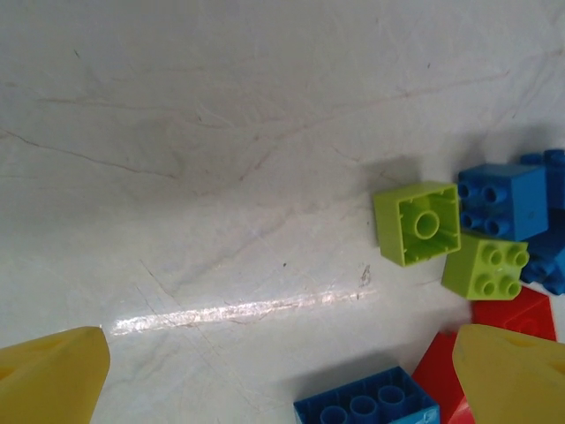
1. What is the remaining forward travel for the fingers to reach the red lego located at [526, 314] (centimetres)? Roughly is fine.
approximately 7 centimetres
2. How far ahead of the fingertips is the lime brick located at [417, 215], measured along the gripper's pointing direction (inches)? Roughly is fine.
approximately 3 inches
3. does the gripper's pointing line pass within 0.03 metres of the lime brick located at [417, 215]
no
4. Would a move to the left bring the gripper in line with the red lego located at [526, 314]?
no
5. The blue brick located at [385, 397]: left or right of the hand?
right
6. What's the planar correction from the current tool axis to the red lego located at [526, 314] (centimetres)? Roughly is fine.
13 centimetres to the right, 6 centimetres down
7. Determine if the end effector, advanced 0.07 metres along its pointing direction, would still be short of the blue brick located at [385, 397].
no
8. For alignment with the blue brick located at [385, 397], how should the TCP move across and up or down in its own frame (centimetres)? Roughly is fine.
6 centimetres to the right, 9 centimetres down
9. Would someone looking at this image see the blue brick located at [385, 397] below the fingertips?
yes
